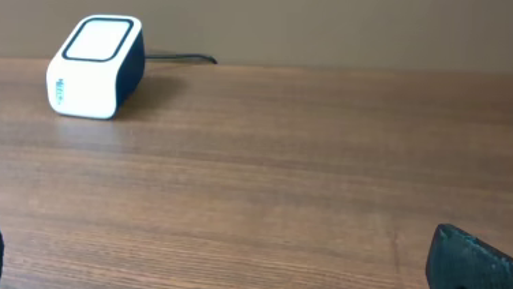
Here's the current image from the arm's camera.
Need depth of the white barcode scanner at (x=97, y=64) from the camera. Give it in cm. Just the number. 50.1
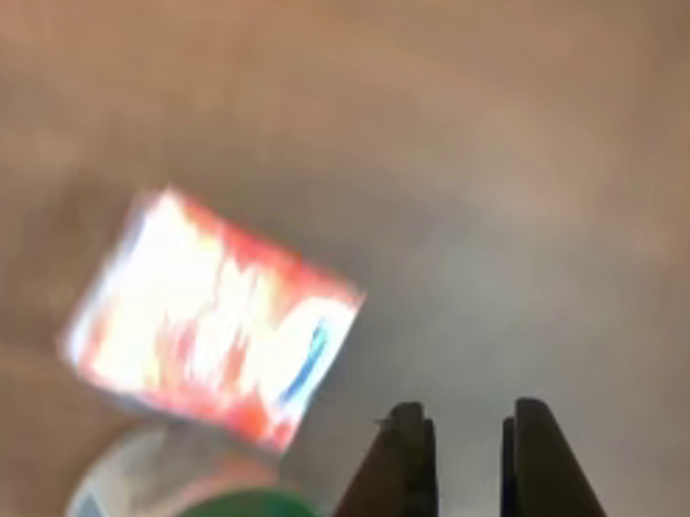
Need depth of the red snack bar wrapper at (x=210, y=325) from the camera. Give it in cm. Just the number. 26.8
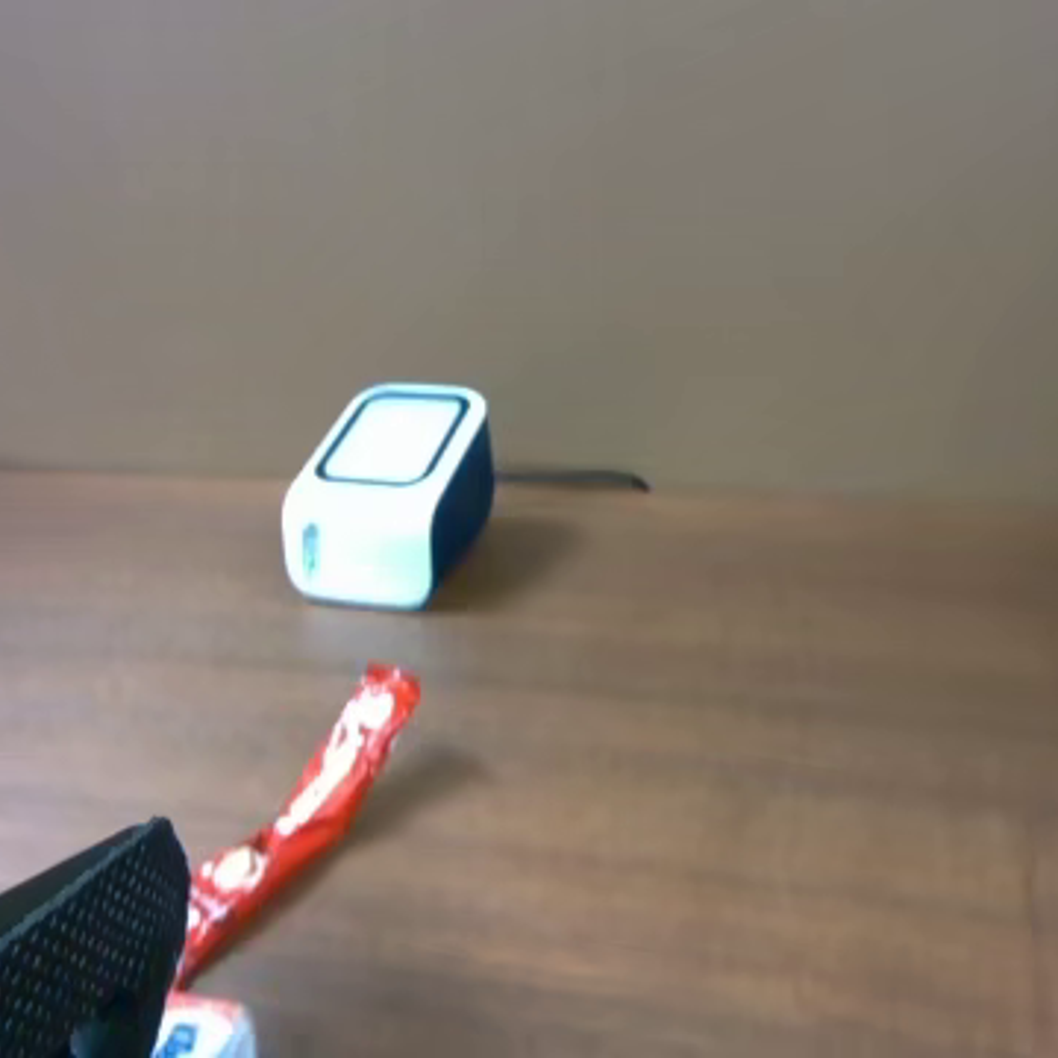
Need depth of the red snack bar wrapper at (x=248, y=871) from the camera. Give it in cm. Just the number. 32.7
